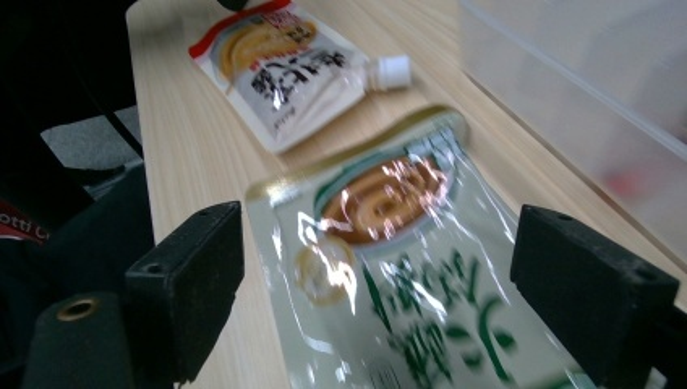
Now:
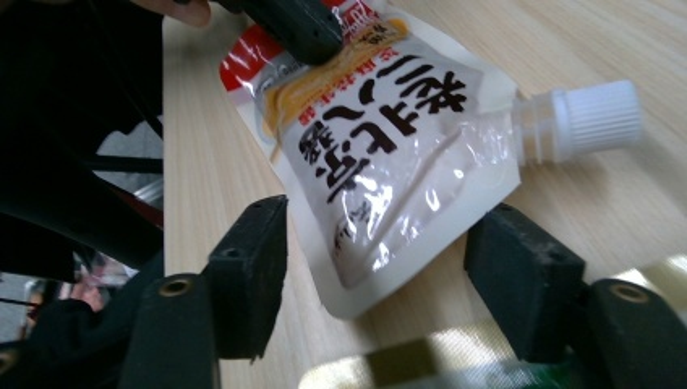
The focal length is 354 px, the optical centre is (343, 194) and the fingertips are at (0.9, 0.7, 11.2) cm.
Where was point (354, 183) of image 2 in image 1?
[286, 99]
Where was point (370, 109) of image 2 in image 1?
[294, 65]
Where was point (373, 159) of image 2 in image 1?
[296, 86]
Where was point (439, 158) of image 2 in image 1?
[329, 85]
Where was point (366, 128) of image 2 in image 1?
[292, 71]
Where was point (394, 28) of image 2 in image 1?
[308, 29]
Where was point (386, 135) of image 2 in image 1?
[302, 74]
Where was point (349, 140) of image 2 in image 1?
[282, 77]
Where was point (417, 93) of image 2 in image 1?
[319, 58]
